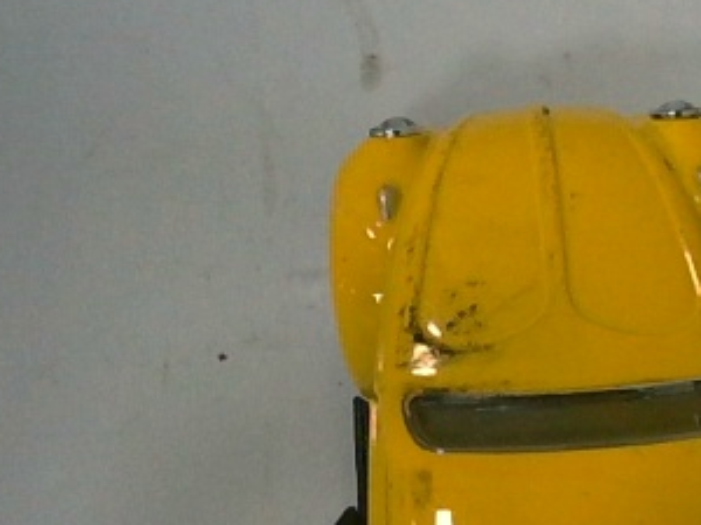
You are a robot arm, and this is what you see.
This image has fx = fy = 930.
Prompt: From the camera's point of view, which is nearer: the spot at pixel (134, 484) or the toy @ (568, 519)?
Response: The closer one is the toy @ (568, 519).

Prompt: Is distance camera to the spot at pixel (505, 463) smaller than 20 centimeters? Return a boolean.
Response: True

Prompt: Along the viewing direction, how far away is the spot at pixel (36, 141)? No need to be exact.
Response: Roughly 14 centimeters from the viewpoint.

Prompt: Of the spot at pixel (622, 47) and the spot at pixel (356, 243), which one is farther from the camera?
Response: The spot at pixel (622, 47).

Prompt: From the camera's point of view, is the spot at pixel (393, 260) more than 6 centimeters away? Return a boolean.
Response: True

